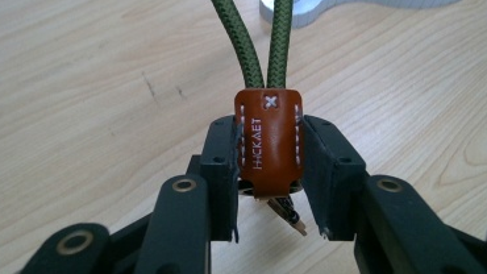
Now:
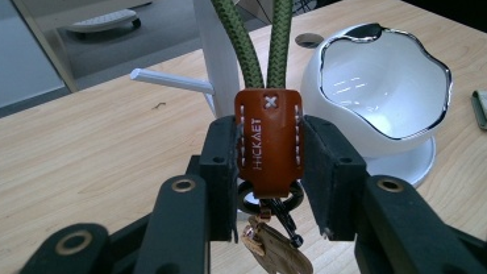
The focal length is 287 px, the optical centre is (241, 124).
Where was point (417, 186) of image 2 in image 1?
out of view
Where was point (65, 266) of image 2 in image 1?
on the gripper
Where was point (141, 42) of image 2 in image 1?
out of view
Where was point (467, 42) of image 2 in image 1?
out of view
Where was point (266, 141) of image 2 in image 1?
moved
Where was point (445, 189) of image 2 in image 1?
out of view
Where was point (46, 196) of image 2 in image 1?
[89, 21]
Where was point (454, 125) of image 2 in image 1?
out of view
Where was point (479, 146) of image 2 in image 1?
out of view
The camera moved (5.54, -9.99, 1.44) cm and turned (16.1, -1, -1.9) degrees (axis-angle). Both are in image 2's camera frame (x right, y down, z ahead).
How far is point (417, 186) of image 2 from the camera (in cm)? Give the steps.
Same point in image 1: out of view, so can't triangulate
Depth by eye ≈ 28.0 cm
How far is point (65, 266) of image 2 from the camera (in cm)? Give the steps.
Same point in image 1: it moves with the camera, so can't triangulate
Depth by eye ≈ 5.1 cm
